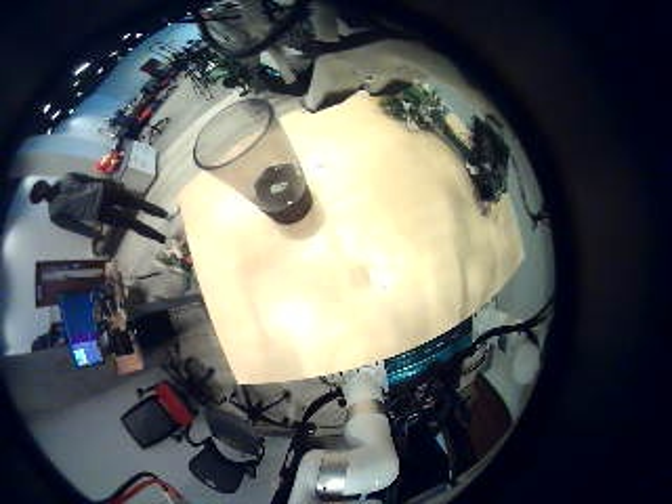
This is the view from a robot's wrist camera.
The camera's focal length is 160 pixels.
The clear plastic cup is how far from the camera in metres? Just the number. 0.221
